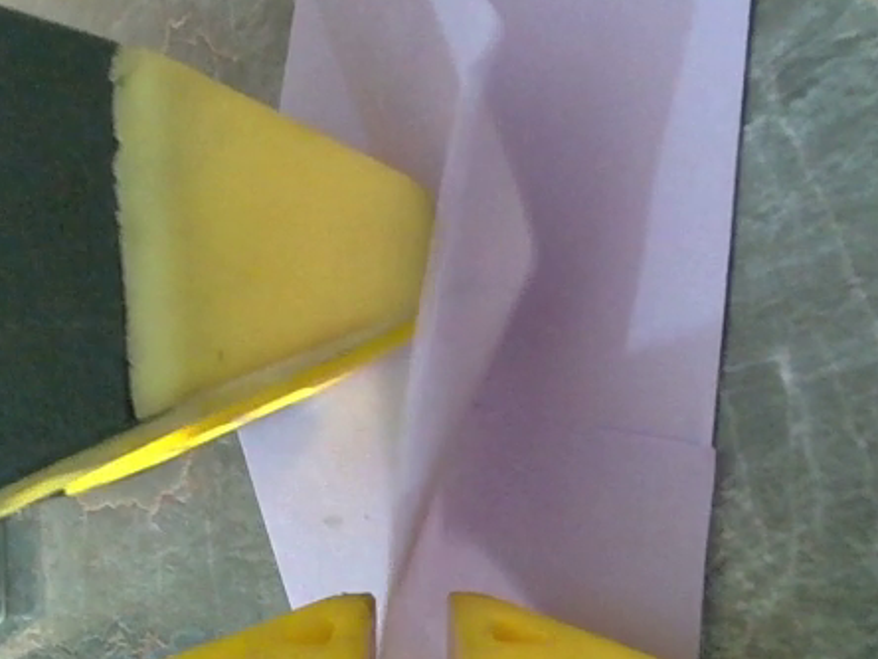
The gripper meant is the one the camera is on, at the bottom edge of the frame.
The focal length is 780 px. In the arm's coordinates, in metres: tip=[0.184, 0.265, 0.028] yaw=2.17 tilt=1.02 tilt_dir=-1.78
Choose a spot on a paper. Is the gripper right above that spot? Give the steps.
Paper: pixel (525, 38)
Spot straight below the gripper: (499, 618)
Error right in the image: about 0.008 m
Error up in the image: about 0.081 m
Image right, in the arm's axes = (cos(yaw), sin(yaw)) = (cos(2.17), sin(2.17)) = (-0.564, 0.826)
Image up, in the arm's axes = (-sin(yaw), cos(yaw)) = (-0.826, -0.564)
Move = error right * image right + error up * image up = 0.008 * (-0.564, 0.826) + 0.081 * (-0.826, -0.564) = (-0.071, -0.039) m
New position = tip + move = (0.184, 0.265) + (-0.071, -0.039) = (0.113, 0.226) m
Length of the move = sqrt((-0.071)^2 + (-0.039)^2) = 0.081 m
Lined up (within 0.02 m)? 0.081 >= 0.02, so no
